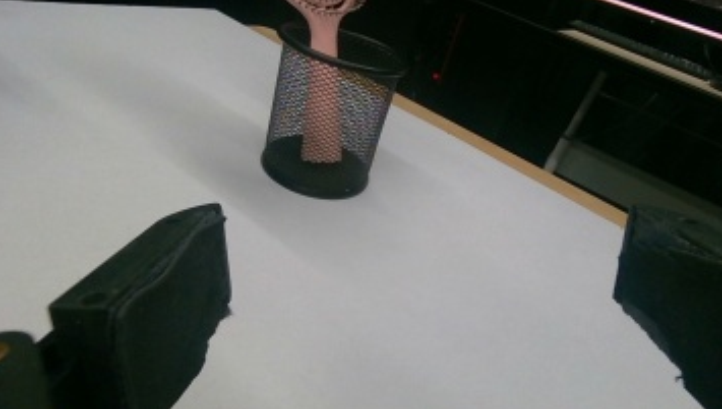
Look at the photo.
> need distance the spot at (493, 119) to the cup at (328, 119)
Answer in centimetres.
157.8 cm
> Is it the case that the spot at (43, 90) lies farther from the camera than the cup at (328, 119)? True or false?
true
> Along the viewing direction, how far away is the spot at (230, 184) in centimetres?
30.0 cm
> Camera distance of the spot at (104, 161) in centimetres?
28.5 cm
